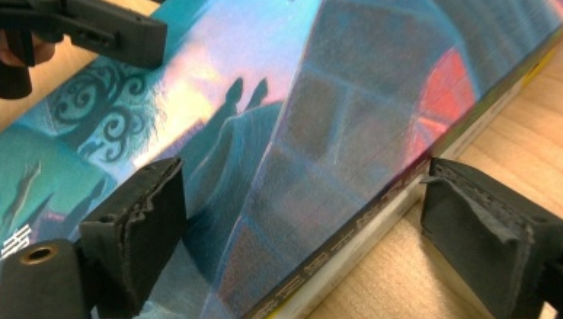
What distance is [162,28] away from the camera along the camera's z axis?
0.144 metres

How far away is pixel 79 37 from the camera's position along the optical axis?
14.2 cm

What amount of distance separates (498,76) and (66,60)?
0.335m

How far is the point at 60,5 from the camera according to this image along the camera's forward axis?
0.136m

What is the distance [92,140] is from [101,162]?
1.2 cm

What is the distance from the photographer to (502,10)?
92 mm

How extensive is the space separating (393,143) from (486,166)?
0.243 feet

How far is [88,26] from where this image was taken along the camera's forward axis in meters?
0.139

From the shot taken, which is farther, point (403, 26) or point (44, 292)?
point (403, 26)

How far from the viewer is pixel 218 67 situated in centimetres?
12.4

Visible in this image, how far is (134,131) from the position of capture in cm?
13.7

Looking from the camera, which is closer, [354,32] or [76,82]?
[354,32]

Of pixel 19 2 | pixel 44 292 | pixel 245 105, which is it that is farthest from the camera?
pixel 19 2

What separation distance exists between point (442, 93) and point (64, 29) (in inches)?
6.17

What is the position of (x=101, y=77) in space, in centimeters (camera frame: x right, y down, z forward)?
(-9.7, -4.4, 16.7)

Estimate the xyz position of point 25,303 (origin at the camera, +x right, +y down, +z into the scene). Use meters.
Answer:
(-0.038, 0.022, 0.047)

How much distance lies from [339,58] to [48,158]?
137 millimetres

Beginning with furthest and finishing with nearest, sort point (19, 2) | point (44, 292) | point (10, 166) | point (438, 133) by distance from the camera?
point (10, 166) > point (19, 2) > point (438, 133) > point (44, 292)

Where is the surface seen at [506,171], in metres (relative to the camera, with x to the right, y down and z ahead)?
(0.094, 0.005, 0.132)

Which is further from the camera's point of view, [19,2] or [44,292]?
[19,2]

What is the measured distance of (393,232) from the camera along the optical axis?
12.2 cm

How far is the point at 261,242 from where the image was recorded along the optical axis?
3.36 inches

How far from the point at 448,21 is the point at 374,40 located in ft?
0.072
